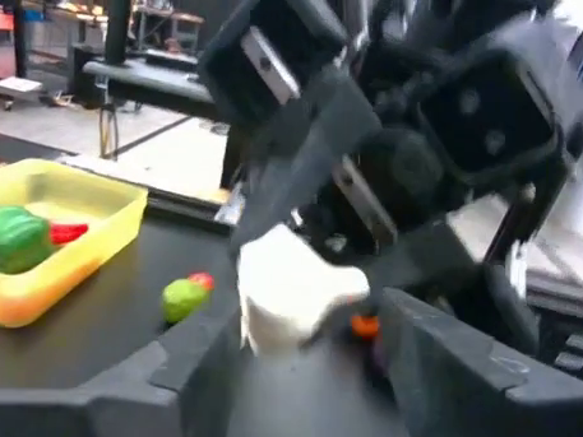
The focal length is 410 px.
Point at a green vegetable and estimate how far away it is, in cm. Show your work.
Position in the image: (186, 294)
Opposite edges: (163, 311), (200, 284)
Size in pixels = √((200 − 163)² + (311 − 284)²) = 46 px
Actual size ≈ 4.7 cm
Depth = focal length × actual size / size in pixels = 410 × 4.7 / 46 = 41.9 cm
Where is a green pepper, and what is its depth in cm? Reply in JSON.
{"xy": [5, 242], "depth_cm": 40.9}
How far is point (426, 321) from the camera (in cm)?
8.3
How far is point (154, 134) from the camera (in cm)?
378.8
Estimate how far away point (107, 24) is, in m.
0.94
